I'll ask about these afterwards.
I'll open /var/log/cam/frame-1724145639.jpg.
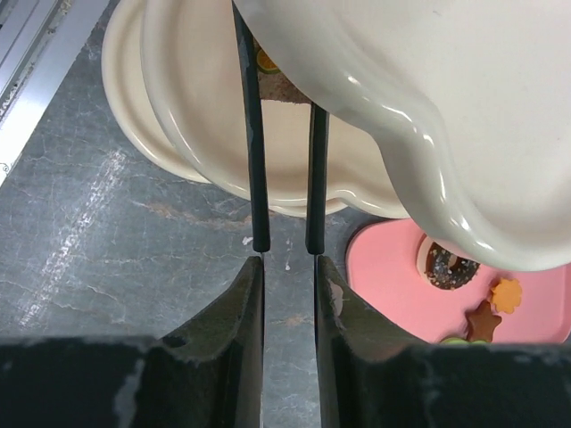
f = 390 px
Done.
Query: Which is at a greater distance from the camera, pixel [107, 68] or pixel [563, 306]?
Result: pixel [563, 306]
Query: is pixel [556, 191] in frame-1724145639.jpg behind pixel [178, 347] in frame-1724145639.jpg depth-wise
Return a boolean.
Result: true
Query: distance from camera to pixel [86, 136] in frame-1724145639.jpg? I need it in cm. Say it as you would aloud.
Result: thirty centimetres
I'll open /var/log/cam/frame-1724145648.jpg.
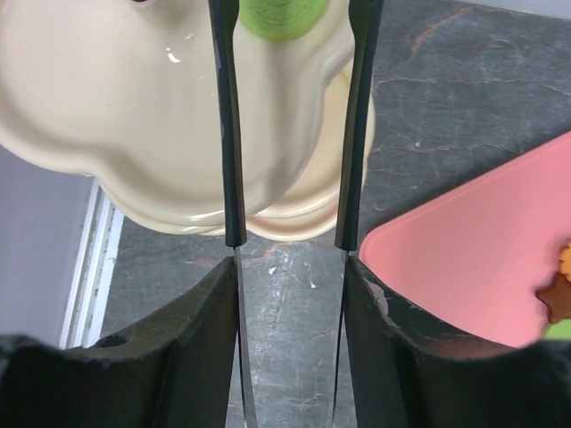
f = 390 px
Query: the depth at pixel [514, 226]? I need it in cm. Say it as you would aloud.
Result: thirty-eight centimetres
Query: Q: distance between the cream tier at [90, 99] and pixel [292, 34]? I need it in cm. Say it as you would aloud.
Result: ten centimetres
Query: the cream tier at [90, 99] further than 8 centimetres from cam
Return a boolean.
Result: true
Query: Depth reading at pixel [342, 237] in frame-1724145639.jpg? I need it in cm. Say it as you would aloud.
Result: thirty-eight centimetres
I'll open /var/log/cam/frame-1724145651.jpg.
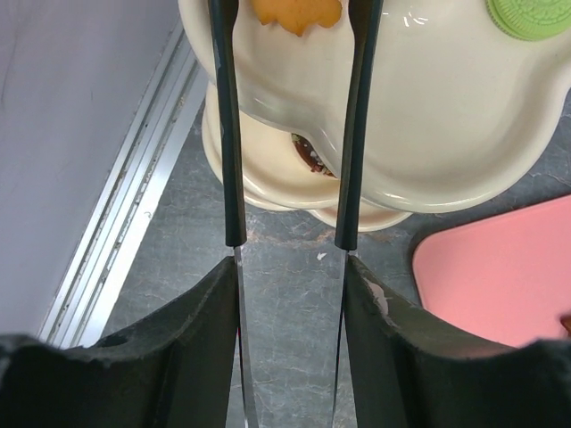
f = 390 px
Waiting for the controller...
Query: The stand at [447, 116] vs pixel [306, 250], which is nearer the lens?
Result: the stand at [447, 116]
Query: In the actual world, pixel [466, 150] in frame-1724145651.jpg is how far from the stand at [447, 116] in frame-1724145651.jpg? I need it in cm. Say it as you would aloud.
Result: two centimetres
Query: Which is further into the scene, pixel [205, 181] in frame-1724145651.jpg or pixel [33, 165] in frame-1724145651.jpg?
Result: pixel [205, 181] in frame-1724145651.jpg
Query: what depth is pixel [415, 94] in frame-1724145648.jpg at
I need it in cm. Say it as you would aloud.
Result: forty centimetres
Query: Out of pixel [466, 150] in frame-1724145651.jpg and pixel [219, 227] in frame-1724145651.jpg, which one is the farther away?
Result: pixel [219, 227] in frame-1724145651.jpg
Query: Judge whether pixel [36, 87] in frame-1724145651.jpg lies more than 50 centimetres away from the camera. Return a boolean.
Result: false
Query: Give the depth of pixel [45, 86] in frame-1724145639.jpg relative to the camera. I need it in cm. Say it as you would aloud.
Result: twenty-nine centimetres
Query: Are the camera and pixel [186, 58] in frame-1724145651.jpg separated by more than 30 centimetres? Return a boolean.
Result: true
